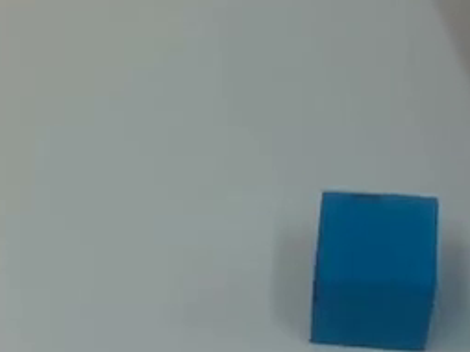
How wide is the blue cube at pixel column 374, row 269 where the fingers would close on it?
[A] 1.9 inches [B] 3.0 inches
A
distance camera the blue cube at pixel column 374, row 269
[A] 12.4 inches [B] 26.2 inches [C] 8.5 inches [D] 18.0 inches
D
